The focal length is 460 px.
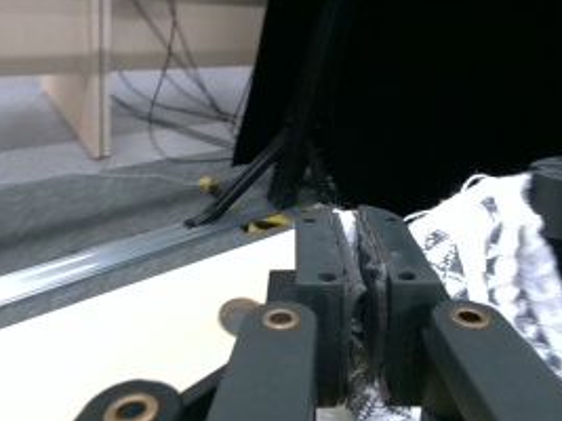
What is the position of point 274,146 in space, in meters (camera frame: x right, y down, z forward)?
(-0.018, -0.206, 1.470)

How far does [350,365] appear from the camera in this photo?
8.2 cm

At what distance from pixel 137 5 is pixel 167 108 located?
2.296 ft

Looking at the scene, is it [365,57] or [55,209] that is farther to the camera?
[55,209]

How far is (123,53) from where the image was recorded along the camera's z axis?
144.8 centimetres

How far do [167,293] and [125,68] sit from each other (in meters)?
1.231

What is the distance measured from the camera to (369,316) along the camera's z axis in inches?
3.32

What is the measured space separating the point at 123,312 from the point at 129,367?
57mm

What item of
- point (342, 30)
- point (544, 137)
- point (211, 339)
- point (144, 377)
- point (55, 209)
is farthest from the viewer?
point (55, 209)

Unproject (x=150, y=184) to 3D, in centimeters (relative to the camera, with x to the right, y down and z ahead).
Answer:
(-44.6, -9.0, 159.7)

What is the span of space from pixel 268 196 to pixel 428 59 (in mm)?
727

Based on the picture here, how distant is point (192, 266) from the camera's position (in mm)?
480

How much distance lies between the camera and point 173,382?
37.4cm

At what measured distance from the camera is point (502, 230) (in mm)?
151

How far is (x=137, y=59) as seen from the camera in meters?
1.483

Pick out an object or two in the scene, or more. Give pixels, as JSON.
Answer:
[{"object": "fabric", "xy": [506, 266]}]

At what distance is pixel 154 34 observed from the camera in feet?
4.760

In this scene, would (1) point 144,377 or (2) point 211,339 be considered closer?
(1) point 144,377
